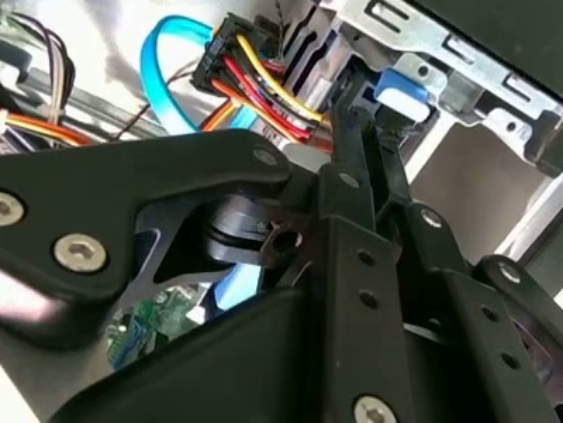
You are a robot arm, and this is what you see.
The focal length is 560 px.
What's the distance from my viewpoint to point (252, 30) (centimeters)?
Its depth is about 16.8 cm.
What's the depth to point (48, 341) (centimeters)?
7.2 cm, roughly.
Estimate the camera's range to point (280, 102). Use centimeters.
The depth is 17.1 cm.
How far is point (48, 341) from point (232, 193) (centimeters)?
roughly 4.5 cm
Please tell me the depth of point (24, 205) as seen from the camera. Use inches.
3.0 in.
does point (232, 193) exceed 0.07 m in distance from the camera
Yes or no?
Yes
